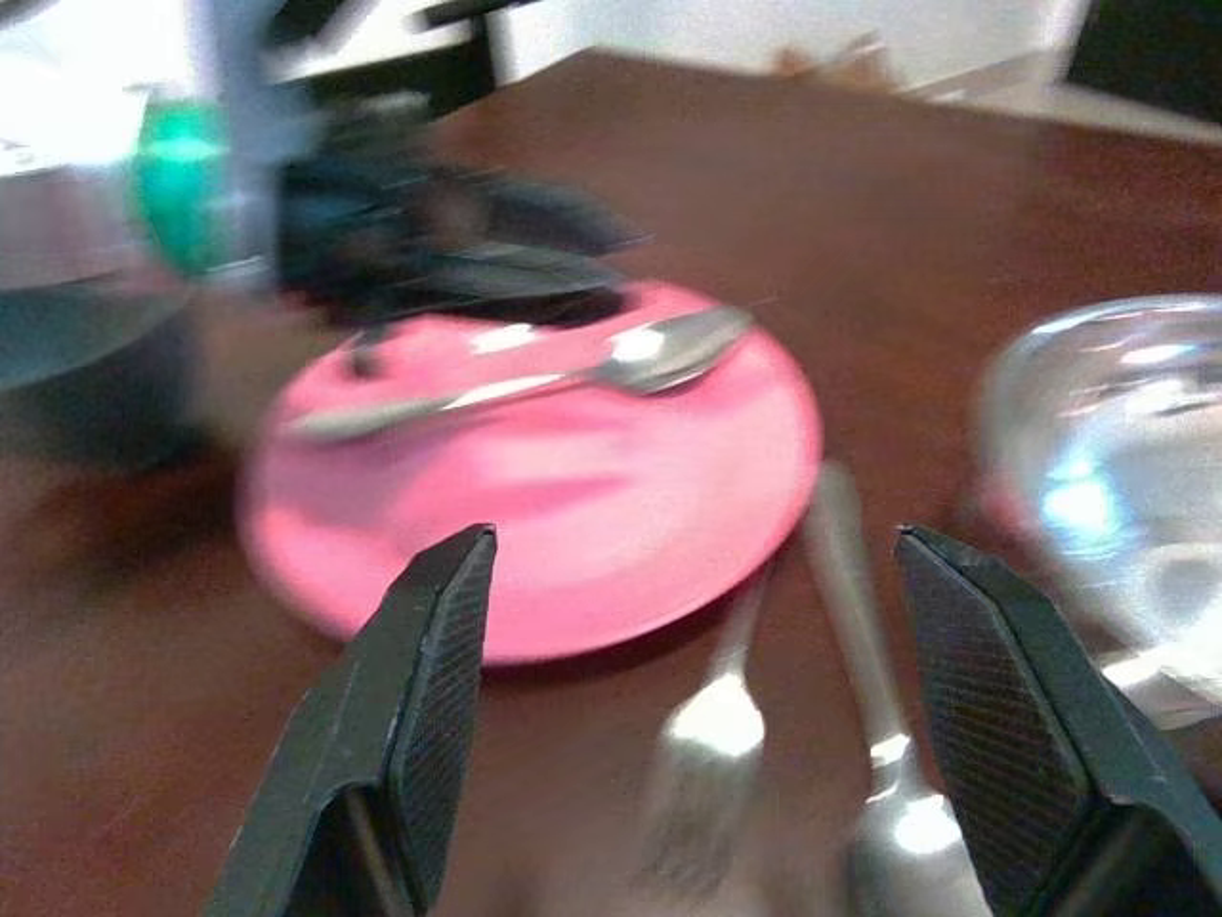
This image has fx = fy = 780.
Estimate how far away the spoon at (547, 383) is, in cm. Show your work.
Physical size: about 17.7 cm
Endpoints: (317, 442), (741, 335)
Size in pixels = sqrt((741 - 317)^2 + (442 - 335)^2) = 437 px
Depth = focal length * physical size / size in pixels = 780 * 17.7 / 437 = 31.6 cm
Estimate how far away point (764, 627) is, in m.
0.235
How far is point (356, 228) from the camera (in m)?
0.202
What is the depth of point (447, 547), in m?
0.100
